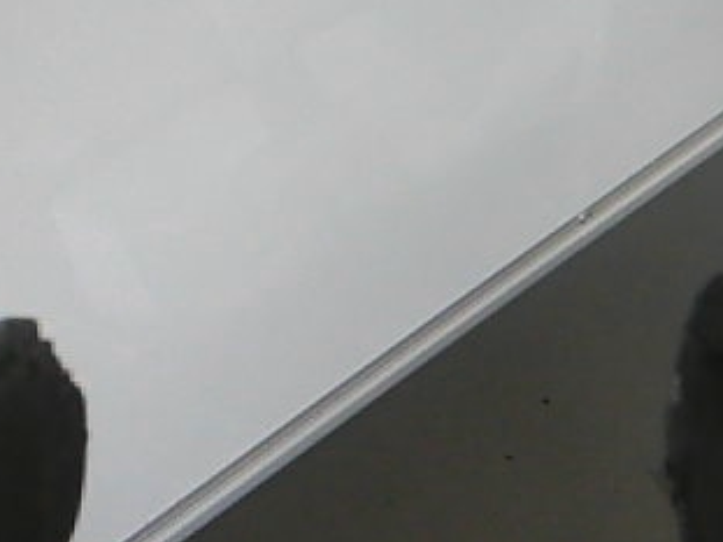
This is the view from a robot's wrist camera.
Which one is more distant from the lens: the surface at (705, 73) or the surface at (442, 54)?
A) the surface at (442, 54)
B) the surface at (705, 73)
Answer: B
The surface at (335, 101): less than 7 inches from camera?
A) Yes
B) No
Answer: B
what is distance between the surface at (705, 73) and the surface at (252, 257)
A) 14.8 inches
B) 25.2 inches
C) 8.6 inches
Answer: C
